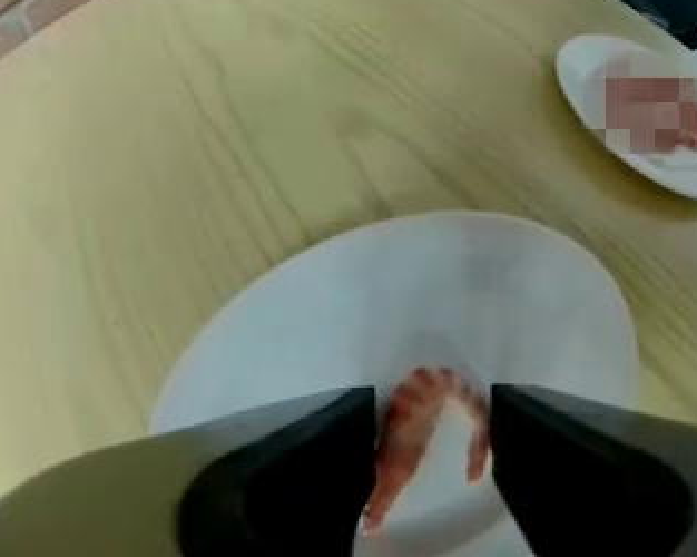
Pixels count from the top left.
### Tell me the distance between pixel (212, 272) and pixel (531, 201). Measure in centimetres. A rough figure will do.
~15 centimetres

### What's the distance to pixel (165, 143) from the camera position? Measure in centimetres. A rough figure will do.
~17 centimetres

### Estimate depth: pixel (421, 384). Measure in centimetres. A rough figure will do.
~12 centimetres

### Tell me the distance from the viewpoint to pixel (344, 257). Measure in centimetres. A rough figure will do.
~13 centimetres

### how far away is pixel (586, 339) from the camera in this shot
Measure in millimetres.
~105 millimetres

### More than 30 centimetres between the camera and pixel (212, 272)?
no

